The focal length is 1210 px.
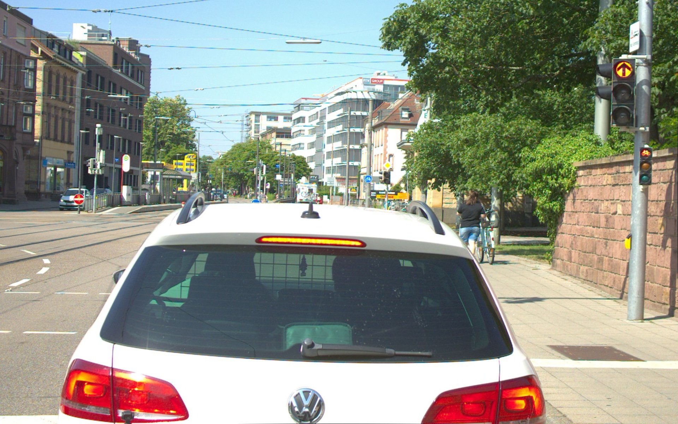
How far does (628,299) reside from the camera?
707 inches

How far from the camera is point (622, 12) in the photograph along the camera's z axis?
908 inches

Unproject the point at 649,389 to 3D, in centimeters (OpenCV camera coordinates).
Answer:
(237, 137, 917)

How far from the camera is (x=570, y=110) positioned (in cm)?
4084

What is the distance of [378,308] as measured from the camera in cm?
391

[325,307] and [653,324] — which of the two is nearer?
[325,307]

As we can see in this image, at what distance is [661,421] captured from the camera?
7784mm

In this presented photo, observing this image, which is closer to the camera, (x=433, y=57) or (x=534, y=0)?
(x=534, y=0)

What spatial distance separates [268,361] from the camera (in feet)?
12.1

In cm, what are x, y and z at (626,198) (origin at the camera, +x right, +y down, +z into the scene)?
(441, -14, 1838)

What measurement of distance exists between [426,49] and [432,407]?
2461 cm

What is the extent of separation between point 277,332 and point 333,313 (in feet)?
0.66

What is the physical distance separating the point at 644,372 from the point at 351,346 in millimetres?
6958

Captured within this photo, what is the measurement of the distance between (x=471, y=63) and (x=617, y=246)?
7798 millimetres

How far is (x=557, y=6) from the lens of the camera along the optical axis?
24.0m

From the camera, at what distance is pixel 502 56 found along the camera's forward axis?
2657 centimetres

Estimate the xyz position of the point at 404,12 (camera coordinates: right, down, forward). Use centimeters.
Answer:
(158, -450, 2804)

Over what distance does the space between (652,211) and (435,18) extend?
1243 centimetres

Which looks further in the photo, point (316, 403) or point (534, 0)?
point (534, 0)

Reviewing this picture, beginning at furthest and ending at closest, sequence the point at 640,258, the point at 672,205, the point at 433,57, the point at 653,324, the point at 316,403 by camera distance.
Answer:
the point at 433,57, the point at 640,258, the point at 672,205, the point at 653,324, the point at 316,403

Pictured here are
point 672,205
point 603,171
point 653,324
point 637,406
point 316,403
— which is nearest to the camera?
point 316,403

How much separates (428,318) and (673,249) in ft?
42.2

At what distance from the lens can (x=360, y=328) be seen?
151 inches
